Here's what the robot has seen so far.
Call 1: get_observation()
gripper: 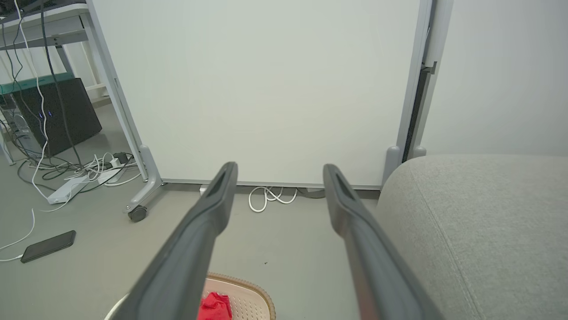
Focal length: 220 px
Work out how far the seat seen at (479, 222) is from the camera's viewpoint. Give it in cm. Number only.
27.4
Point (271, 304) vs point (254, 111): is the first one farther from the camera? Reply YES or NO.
NO.
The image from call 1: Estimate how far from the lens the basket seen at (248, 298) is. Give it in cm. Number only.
43.6
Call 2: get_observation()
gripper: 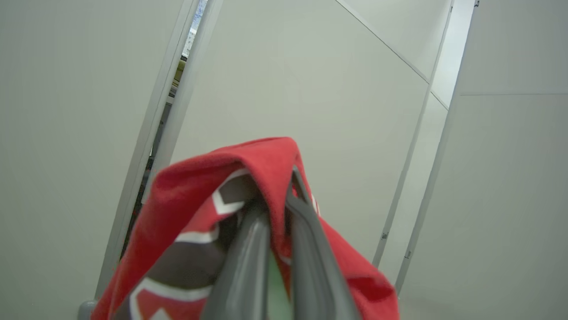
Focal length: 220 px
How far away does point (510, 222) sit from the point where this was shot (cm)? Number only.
73.4
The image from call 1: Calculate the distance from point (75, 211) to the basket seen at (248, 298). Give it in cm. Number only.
99.2
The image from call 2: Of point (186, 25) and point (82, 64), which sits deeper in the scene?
point (186, 25)
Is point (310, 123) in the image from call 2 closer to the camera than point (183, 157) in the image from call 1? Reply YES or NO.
YES.
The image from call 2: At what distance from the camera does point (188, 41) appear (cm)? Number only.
49.8
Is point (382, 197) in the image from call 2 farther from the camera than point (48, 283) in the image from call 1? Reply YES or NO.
YES.
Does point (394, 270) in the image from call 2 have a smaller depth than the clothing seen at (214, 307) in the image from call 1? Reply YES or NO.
NO.
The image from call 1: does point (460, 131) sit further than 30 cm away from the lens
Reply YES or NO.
YES.
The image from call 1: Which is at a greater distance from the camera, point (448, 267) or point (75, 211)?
point (75, 211)
